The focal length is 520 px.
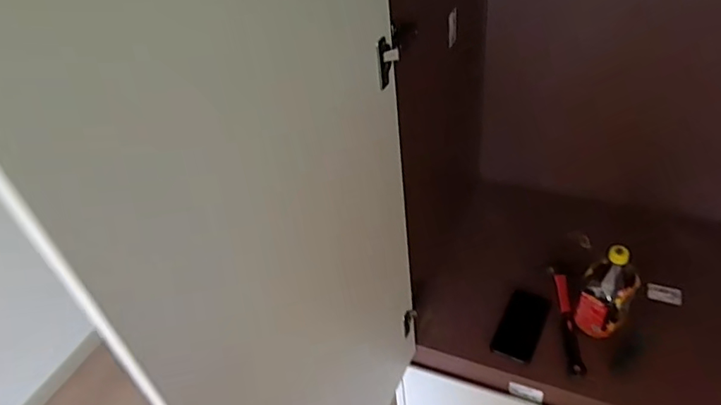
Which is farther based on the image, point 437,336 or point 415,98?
point 415,98

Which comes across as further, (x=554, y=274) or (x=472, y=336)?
(x=554, y=274)

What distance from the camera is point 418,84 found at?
3.792ft

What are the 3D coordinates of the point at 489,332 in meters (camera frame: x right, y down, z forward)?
(0.252, 0.255, 1.024)

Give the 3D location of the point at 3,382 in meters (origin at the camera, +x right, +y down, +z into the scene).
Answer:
(-1.294, 0.653, 1.893)

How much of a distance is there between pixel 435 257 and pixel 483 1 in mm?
585

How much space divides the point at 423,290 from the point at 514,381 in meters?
0.281

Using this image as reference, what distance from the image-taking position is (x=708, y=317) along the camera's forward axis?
5.425 ft

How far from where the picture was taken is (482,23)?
1163 millimetres

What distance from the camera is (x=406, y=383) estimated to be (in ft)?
4.091

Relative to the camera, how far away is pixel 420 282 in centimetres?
119.8

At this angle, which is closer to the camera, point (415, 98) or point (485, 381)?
point (485, 381)

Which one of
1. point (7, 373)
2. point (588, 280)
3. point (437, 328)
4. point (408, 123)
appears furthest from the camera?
point (7, 373)

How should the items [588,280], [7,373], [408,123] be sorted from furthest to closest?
1. [7,373]
2. [408,123]
3. [588,280]

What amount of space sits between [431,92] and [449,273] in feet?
1.366

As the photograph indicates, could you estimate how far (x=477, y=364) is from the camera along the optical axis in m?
1.026

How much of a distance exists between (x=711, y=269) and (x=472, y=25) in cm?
108.9

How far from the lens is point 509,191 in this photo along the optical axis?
1.345 m

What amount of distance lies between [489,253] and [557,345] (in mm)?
307

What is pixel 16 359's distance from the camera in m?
1.944

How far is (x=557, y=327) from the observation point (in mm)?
1034

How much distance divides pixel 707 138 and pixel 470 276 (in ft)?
2.671

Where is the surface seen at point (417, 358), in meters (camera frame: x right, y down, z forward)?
(0.116, 0.315, 1.058)
